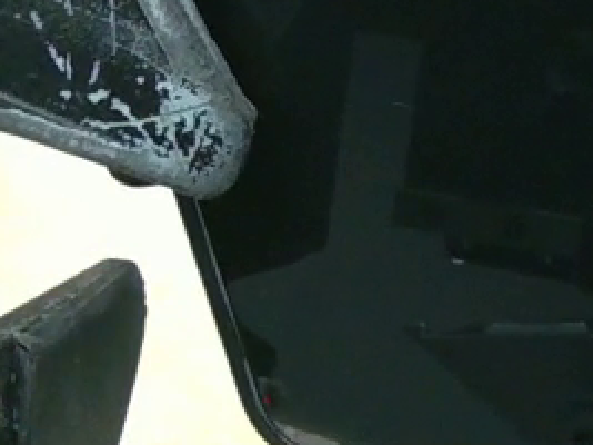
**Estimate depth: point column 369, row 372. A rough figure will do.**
Around 0.15 meters.

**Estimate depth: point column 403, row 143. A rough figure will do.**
Around 0.13 meters.

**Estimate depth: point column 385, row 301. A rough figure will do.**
Around 0.14 meters.

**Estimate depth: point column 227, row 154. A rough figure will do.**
Around 0.13 meters.

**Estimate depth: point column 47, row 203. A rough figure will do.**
Around 0.37 meters.

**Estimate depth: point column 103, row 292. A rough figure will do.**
Around 0.14 meters.

